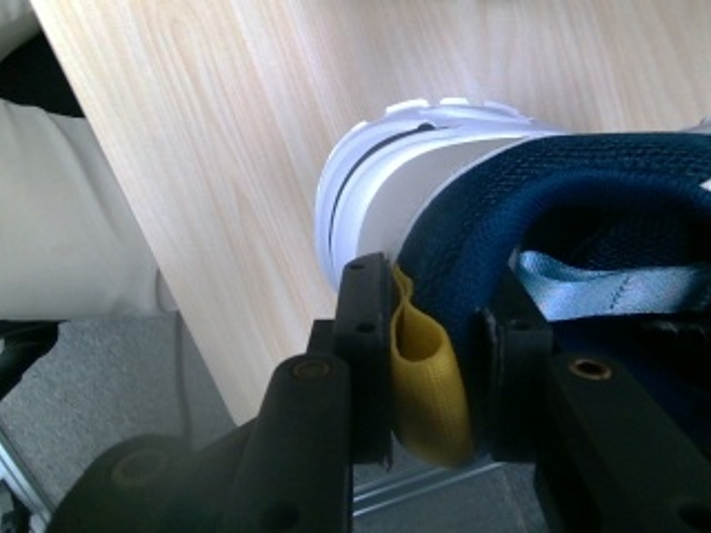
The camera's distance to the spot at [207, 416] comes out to 112.8 cm.
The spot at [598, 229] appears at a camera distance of 10.0 cm.
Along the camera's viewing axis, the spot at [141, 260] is 39.9 cm out.
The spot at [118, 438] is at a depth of 114.7 cm.
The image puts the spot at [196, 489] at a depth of 6.0 cm.
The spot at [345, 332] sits 7.8 cm from the camera.
